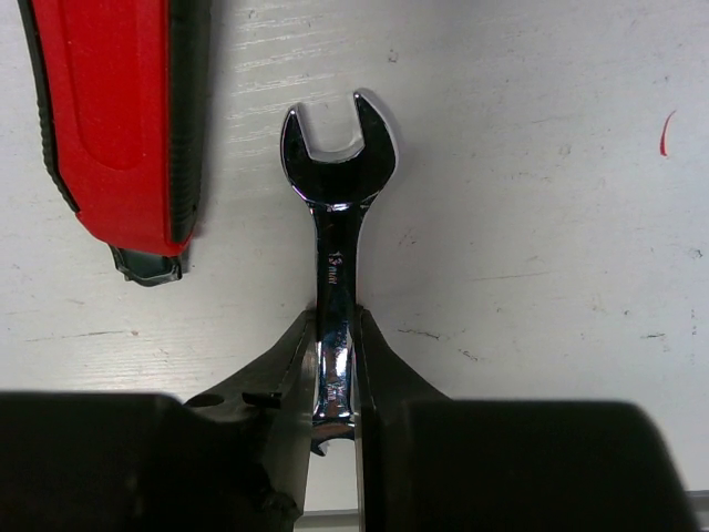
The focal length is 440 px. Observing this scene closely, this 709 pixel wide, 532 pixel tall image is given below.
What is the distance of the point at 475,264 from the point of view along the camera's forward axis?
13.4cm

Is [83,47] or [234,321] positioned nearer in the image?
[83,47]

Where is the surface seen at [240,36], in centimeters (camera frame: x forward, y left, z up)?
(9.4, 2.5, 5.2)

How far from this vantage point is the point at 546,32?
3.68 inches

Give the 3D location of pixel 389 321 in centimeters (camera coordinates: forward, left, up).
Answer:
(14.9, -1.2, -1.7)

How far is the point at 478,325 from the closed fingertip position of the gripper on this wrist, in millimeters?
49

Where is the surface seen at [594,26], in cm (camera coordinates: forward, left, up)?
(9.3, -5.2, 5.3)

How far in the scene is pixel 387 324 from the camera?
0.15 m

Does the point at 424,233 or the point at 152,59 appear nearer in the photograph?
the point at 152,59

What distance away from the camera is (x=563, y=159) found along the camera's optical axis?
0.367ft

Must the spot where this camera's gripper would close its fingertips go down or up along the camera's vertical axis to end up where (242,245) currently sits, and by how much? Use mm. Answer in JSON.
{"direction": "up", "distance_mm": 25}

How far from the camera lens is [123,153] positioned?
0.09 m

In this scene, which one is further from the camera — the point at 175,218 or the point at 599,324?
the point at 599,324

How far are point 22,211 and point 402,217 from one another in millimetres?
108

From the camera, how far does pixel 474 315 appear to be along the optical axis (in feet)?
0.48

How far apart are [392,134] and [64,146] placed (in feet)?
0.24

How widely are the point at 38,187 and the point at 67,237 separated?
17 millimetres

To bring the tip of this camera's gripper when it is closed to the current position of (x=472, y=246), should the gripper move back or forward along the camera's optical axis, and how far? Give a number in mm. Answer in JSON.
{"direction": "back", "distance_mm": 20}

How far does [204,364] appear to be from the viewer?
6.45 inches

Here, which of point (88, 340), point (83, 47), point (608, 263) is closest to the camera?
point (83, 47)

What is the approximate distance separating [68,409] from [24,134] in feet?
0.35

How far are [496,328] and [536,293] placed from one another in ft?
0.06

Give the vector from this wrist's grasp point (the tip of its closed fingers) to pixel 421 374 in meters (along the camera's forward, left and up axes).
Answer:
(0.018, -0.032, -0.023)

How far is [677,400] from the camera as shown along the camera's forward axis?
0.18m

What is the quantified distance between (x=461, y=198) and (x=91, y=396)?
10.3cm

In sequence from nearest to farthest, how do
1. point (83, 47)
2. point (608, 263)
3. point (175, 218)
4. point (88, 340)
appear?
1. point (83, 47)
2. point (175, 218)
3. point (608, 263)
4. point (88, 340)

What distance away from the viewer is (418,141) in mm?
109
